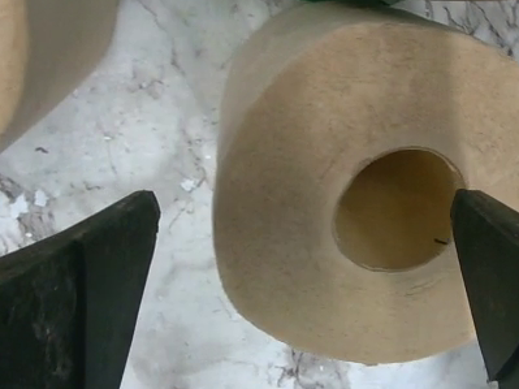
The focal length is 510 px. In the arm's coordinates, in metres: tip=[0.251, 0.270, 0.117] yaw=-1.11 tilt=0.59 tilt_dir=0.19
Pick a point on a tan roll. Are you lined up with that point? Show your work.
Tan roll: pixel (360, 113)
Going straight down, the gripper lands at: (304, 199)
Gap right in the picture ~ 0.015 m
Gap up in the picture ~ 0.026 m
Picture right, in the arm's axes = (cos(yaw), sin(yaw)) = (cos(-1.11), sin(-1.11)) = (0.445, -0.896)
Picture up, in the arm's axes = (-sin(yaw), cos(yaw)) = (0.896, 0.445)
Move = gap right * picture right + gap up * picture up = 0.015 * (0.445, -0.896) + 0.026 * (0.896, 0.445) = (0.030, -0.002) m
Goal = tip + move = (0.251, 0.270) + (0.030, -0.002) = (0.281, 0.268) m
Distance to move = sqrt(0.030**2 + (-0.002)**2) = 0.030 m
Lined up (within 0.02 m)? 0.030 >= 0.02, so no
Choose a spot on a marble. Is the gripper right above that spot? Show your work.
Marble: pixel (208, 381)
Going straight down, the gripper lands at: (304, 199)
Gap right in the picture ~ -0.041 m
Gap up in the picture ~ -0.161 m
Picture right, in the arm's axes = (cos(yaw), sin(yaw)) = (cos(-1.11), sin(-1.11)) = (0.445, -0.896)
Picture up, in the arm's axes = (-sin(yaw), cos(yaw)) = (0.896, 0.445)
Move = gap right * picture right + gap up * picture up = -0.041 * (0.445, -0.896) + (-0.161) * (0.896, 0.445) = (-0.163, -0.035) m
Goal = tip + move = (0.251, 0.270) + (-0.163, -0.035) = (0.088, 0.235) m
Distance to move = sqrt((-0.163)**2 + (-0.035)**2) = 0.167 m
Lined up (within 0.02 m)? 0.167 >= 0.02, so no
